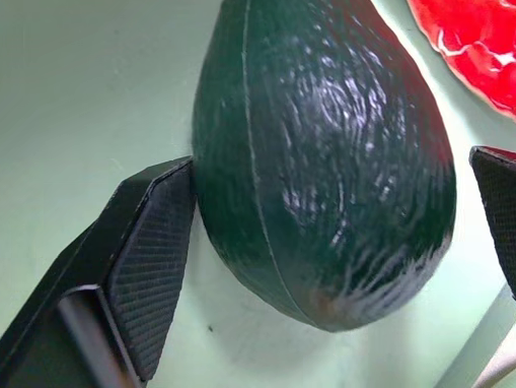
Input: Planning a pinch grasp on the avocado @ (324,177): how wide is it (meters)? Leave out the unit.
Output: 0.054
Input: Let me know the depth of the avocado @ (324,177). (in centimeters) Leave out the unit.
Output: 6.8
